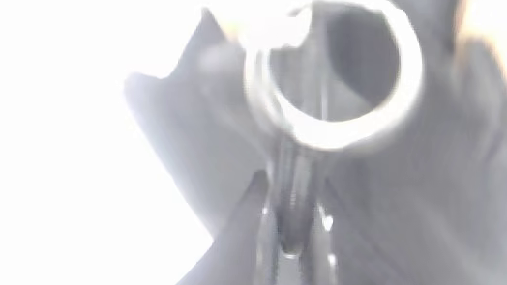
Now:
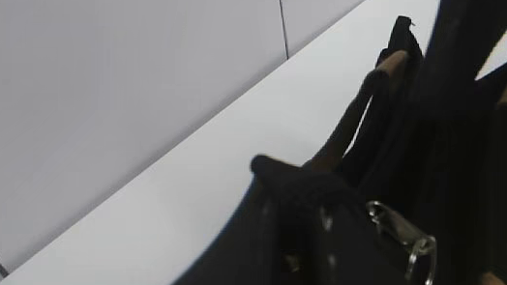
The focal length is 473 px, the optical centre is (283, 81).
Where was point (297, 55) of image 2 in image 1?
out of view
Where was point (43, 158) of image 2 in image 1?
out of view
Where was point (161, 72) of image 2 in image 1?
out of view
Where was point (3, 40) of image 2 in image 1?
out of view
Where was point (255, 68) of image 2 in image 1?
out of view
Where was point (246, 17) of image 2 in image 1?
out of view
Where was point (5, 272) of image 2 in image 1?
out of view
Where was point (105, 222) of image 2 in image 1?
out of view
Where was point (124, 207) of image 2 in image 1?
out of view
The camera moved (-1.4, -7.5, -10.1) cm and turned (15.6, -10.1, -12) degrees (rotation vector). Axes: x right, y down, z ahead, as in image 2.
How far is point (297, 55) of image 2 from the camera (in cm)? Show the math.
In image 1: out of view, so can't triangulate
Depth ~ 57.9 cm
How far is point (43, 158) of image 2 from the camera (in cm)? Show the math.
In image 1: out of view, so can't triangulate
Depth ~ 40.5 cm
